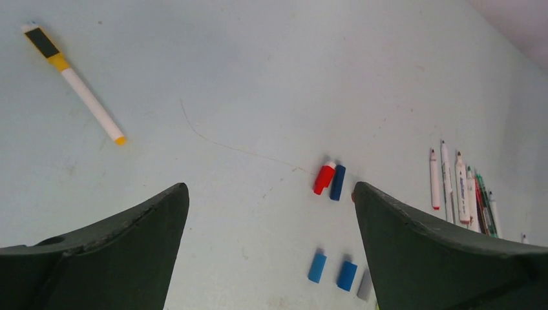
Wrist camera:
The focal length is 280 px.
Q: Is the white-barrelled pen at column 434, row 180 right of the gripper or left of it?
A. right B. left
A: A. right
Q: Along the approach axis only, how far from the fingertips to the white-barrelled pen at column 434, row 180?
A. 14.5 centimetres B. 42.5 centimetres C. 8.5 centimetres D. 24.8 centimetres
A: A. 14.5 centimetres
